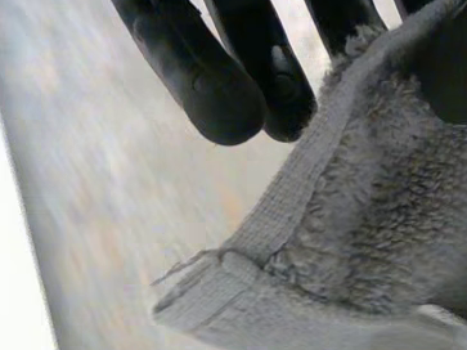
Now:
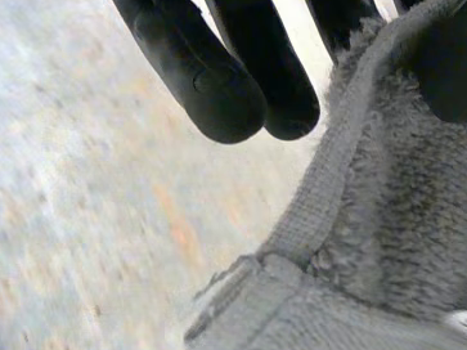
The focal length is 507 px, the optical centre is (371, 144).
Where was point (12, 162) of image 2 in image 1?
[84, 142]
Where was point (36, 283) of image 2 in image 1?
[100, 256]
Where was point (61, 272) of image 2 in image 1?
[123, 247]
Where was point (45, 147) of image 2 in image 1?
[114, 129]
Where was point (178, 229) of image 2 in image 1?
[232, 214]
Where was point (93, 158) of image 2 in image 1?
[157, 142]
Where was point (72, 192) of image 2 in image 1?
[137, 173]
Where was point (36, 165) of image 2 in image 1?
[105, 145]
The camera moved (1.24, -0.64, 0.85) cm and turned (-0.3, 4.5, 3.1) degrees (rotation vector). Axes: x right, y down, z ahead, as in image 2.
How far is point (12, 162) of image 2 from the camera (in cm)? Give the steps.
In image 1: (84, 142)
Lens distortion: too large to triangulate
Depth by eye ≈ 52.2 cm
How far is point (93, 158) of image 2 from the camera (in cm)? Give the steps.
In image 1: (157, 142)
Lens distortion: small
With the camera's turn undone = (157, 142) rotated by (0.3, -4.5, -3.1) degrees = (109, 152)
Shift in x = 109 - 93 = 16 px
Pixels from centre = 109 - 371 = -262 px
Depth = (focal length · move right - pixels from centre · move ahead) / shift = (507 · 1.24 - (-262) · 0.85) / 16 = (628.68 - (-222.7)) / 16 = 851.38 / 16 = 53.2 cm
